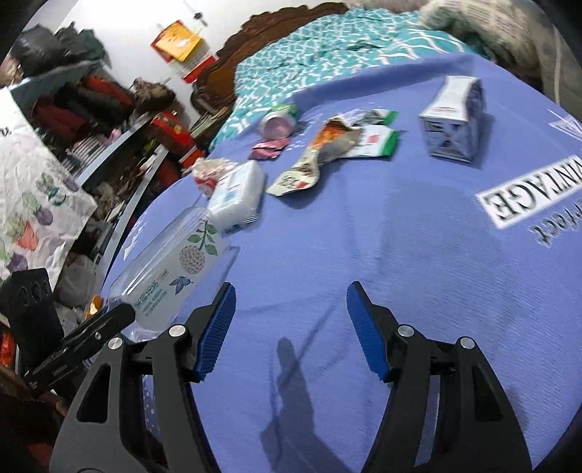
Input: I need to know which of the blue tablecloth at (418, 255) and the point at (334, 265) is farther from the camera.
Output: the point at (334, 265)
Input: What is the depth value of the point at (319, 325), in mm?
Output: 143 millimetres
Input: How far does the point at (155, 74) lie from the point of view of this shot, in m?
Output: 1.485 metres
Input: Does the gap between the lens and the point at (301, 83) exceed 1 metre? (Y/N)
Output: N
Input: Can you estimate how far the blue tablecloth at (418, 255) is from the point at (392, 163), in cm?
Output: 10.8 centimetres
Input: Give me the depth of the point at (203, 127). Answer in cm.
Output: 169.5 centimetres
